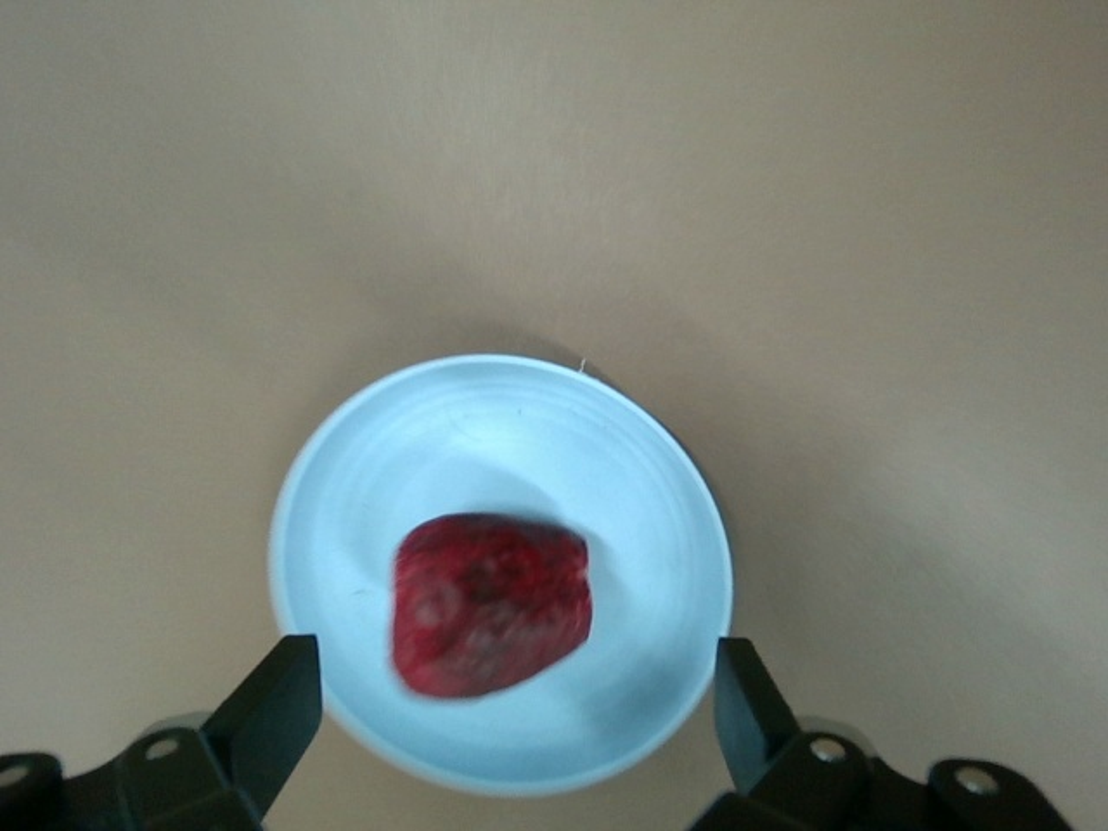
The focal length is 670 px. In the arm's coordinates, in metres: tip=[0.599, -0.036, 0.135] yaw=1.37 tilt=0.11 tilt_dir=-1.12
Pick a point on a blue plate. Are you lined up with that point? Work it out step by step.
Blue plate: pixel (501, 431)
Going straight down, the gripper lands at: (553, 549)
Offset right in the image ≈ -0.026 m
Offset up in the image ≈ 0.039 m
Image right, in the arm's axes = (cos(yaw), sin(yaw)) = (cos(1.37), sin(1.37)) = (0.199, 0.980)
Image up, in the arm's axes = (-sin(yaw), cos(yaw)) = (-0.980, 0.199)
Move = offset right × image right + offset up × image up = -0.026 × (0.199, 0.980) + 0.039 × (-0.980, 0.199) = (-0.043, -0.018) m
Goal = tip + move = (0.599, -0.036) + (-0.043, -0.018) = (0.556, -0.054) m
Length of the move = √((-0.043)² + (-0.018)²) = 0.047 m
Lined up (within 0.02 m)? 0.047 ≥ 0.02, so no
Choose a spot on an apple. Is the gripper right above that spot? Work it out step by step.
Apple: pixel (490, 603)
Going straight down, the gripper lands at: (553, 549)
Offset right in the image ≈ -0.021 m
Offset up in the image ≈ -0.012 m
Image right, in the arm's axes = (cos(yaw), sin(yaw)) = (cos(1.37), sin(1.37)) = (0.199, 0.980)
Image up, in the arm's axes = (-sin(yaw), cos(yaw)) = (-0.980, 0.199)
Move = offset right × image right + offset up × image up = -0.021 × (0.199, 0.980) + (-0.012) × (-0.980, 0.199) = (0.008, -0.023) m
Goal = tip + move = (0.599, -0.036) + (0.008, -0.023) = (0.607, -0.059) m
Length of the move = √(0.008² + (-0.023)²) = 0.024 m
Lined up (within 0.02 m)? 0.024 ≥ 0.02, so no
